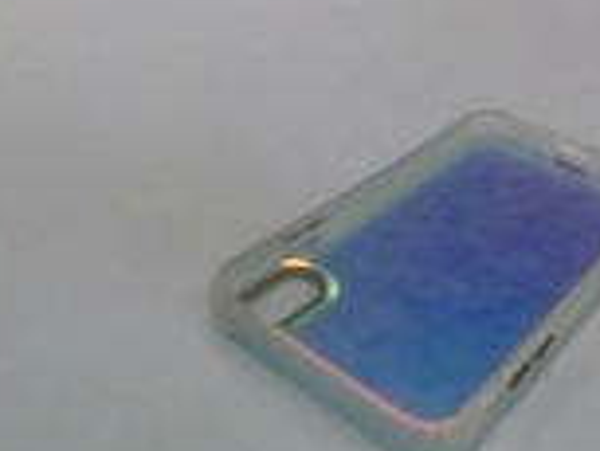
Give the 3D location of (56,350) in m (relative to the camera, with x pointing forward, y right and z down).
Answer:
(0.215, -0.061, 0.031)

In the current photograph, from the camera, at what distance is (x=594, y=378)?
0.222m

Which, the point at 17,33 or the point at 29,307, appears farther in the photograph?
the point at 17,33

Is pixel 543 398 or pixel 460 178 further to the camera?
pixel 460 178

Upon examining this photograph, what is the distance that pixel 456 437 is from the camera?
0.199 m

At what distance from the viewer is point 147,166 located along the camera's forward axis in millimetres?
283

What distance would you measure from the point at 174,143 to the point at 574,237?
5.33 inches

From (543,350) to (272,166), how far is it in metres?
0.110

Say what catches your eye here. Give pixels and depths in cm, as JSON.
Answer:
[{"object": "white table", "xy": [45, 60], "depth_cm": 33.5}]

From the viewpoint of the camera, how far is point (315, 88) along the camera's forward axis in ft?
1.097

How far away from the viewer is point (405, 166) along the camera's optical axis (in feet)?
0.943

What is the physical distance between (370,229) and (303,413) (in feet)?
0.239

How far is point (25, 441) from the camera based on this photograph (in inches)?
7.61

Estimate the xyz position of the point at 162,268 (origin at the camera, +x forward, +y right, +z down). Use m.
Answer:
(0.242, -0.039, 0.012)

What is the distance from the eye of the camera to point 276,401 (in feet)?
0.684

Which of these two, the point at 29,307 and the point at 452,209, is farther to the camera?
the point at 452,209

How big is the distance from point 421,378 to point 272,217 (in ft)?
0.249

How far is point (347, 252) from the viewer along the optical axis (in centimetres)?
25.1
